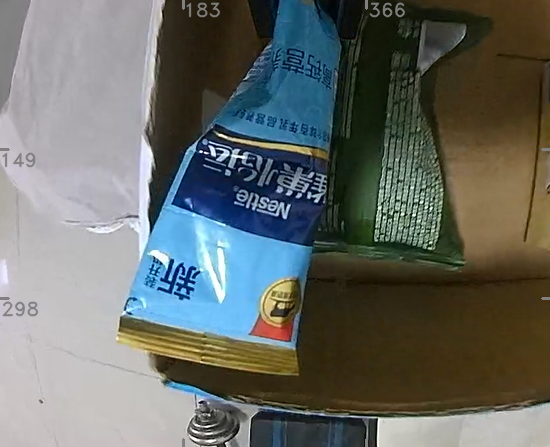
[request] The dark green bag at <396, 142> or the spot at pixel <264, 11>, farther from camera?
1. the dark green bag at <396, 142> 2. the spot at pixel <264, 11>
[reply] 1
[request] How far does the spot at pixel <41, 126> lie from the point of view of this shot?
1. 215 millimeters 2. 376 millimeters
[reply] 1
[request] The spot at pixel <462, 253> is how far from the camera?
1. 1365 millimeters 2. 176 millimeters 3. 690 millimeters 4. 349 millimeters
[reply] 2
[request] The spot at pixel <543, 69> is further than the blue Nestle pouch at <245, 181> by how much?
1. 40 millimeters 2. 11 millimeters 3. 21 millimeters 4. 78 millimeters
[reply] 4
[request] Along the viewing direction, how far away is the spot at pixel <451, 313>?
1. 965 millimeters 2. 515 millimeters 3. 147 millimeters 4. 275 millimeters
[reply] 3
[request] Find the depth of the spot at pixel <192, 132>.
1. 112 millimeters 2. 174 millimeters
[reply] 1
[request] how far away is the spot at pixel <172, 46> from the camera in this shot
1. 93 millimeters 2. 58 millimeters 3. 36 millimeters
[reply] 1
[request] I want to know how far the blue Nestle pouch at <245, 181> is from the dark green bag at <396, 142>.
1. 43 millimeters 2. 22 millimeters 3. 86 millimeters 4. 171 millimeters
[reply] 3
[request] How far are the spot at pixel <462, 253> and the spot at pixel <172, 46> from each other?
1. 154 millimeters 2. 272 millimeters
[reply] 1
